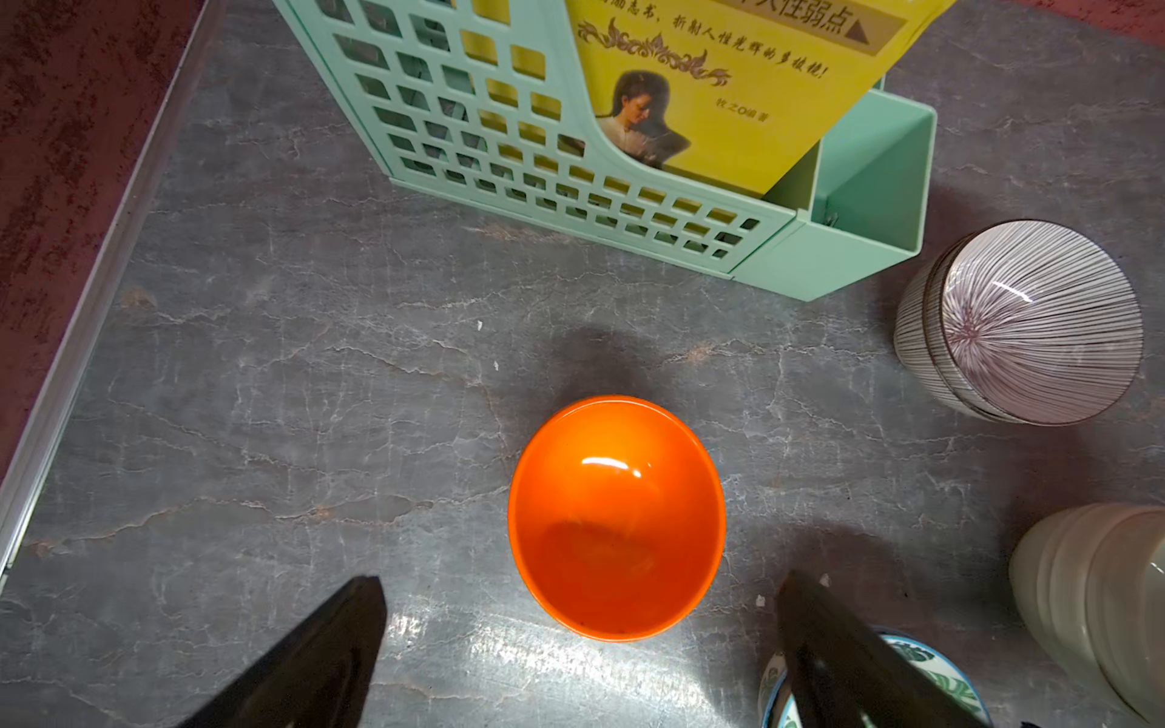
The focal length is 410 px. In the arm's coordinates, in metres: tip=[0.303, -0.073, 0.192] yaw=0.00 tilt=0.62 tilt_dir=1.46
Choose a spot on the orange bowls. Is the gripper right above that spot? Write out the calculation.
Orange bowls: pixel (614, 523)
Where the gripper would land: (558, 492)
Error right in the image ≈ 0.034 m
Error up in the image ≈ -0.019 m
Image right, in the arm's axes = (cos(yaw), sin(yaw)) = (cos(0.00), sin(0.00)) = (1.000, 0.000)
Image up, in the arm's axes = (-sin(yaw), cos(yaw)) = (0.000, 1.000)
Move = error right * image right + error up * image up = 0.034 * (1.000, 0.000) + (-0.019) * (0.000, 1.000) = (0.034, -0.019) m
Goal = tip + move = (0.303, -0.073) + (0.034, -0.019) = (0.337, -0.092) m
Length of the move = sqrt(0.034^2 + (-0.019)^2) = 0.039 m
Lined up (within 0.02 m)? 0.039 >= 0.02, so no
